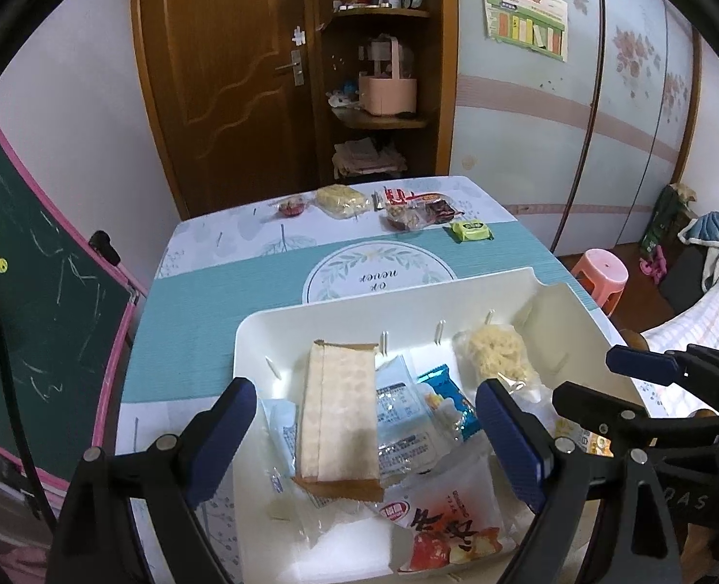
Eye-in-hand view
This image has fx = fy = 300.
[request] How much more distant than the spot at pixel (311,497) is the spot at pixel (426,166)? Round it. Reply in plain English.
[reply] It's 84 cm deeper.
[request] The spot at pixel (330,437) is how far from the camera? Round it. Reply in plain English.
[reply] I'd say 19 cm.
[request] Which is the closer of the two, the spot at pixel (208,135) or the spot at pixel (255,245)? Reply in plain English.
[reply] Closer: the spot at pixel (255,245)
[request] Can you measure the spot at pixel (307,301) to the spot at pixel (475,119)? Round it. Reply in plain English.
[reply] ~90 cm
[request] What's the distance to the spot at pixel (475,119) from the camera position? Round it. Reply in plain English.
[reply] Close to 85 cm.
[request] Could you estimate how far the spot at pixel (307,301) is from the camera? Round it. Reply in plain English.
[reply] That's 37 cm.
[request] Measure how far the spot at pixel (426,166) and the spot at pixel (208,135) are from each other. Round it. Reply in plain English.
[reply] Estimated: 109 cm.
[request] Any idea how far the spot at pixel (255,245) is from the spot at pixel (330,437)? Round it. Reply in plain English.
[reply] Around 36 cm, point to point.
